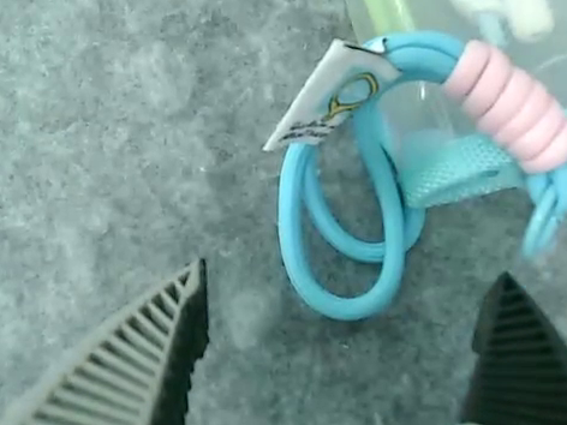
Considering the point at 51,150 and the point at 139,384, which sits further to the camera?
the point at 51,150

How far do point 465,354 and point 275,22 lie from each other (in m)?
0.110

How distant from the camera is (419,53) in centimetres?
11.6

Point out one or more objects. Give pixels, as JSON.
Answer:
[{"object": "blue cord", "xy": [345, 269]}, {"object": "small white tag", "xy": [321, 95]}]

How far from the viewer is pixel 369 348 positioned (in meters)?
0.151

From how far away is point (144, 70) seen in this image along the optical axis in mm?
162

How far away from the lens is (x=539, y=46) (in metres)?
0.159

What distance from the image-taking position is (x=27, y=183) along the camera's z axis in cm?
15.6

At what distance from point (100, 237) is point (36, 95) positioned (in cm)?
4.8

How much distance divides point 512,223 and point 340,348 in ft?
0.193

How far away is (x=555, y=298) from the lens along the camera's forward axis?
0.496 ft

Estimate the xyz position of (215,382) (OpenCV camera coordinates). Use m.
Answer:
(-0.019, 0.046, 0.149)

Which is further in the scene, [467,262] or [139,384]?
[467,262]

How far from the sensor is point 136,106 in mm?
160

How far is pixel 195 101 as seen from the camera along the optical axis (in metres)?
0.161

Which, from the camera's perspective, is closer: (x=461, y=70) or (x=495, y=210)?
(x=461, y=70)

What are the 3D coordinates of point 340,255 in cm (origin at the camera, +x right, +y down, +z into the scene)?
(1.6, 1.2, 15.2)

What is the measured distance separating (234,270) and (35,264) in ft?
0.187
